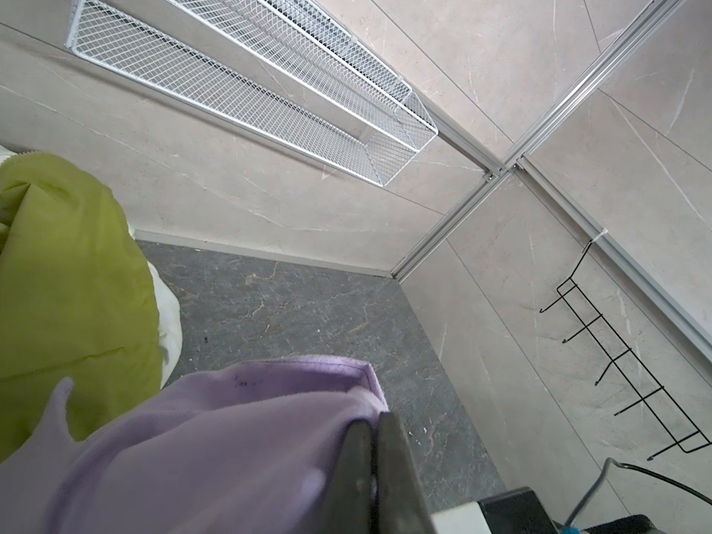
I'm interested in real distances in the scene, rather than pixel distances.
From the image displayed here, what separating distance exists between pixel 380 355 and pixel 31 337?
58.8cm

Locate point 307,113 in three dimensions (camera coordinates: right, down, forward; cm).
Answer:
(-7.6, -23.0, 54.7)

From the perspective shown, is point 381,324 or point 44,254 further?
point 381,324

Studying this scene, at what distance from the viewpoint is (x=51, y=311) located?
0.346 metres

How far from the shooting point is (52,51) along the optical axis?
393mm

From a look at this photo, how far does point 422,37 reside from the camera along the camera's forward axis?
0.540m

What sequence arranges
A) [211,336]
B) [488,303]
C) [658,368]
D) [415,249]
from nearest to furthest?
[211,336] → [658,368] → [488,303] → [415,249]

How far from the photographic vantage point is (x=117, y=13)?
368 millimetres

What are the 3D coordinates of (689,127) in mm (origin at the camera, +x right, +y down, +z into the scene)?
(671, -261, 643)

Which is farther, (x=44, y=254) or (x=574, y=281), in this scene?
(x=574, y=281)

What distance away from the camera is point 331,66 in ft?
1.557

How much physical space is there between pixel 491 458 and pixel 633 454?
27.7cm

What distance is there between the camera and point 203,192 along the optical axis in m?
0.607

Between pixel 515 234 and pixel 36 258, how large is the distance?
0.888 meters

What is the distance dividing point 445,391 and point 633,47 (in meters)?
0.855

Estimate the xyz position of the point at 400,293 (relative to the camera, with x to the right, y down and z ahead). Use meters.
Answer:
(0.131, 0.068, 1.013)

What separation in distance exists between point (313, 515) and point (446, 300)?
0.953 m

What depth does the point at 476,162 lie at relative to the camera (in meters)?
0.843

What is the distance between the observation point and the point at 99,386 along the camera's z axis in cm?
35.2

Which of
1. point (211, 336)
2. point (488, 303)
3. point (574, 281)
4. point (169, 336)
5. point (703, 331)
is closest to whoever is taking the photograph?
point (169, 336)

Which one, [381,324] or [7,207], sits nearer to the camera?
[7,207]

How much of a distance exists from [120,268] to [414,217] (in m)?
0.664

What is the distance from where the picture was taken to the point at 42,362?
32.3 cm
